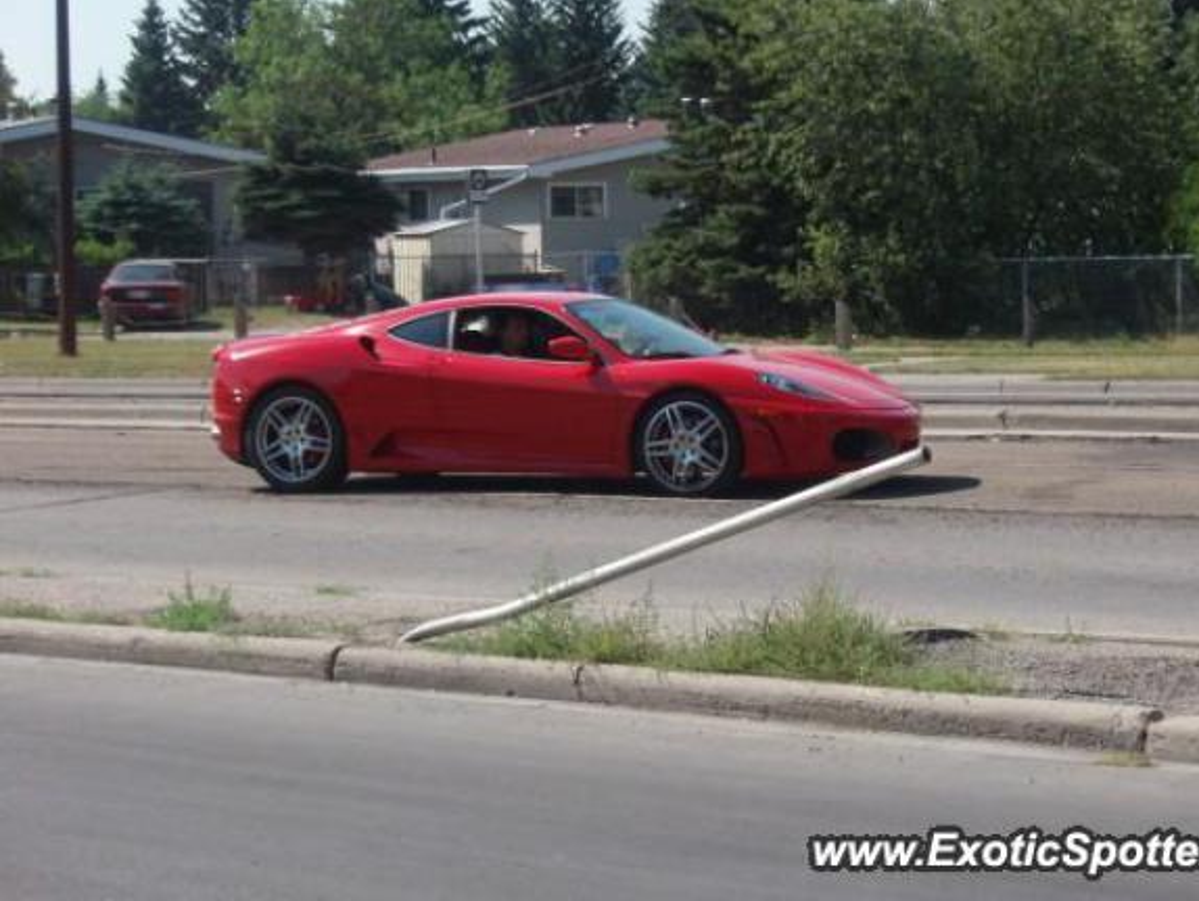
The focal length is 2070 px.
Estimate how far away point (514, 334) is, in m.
13.531
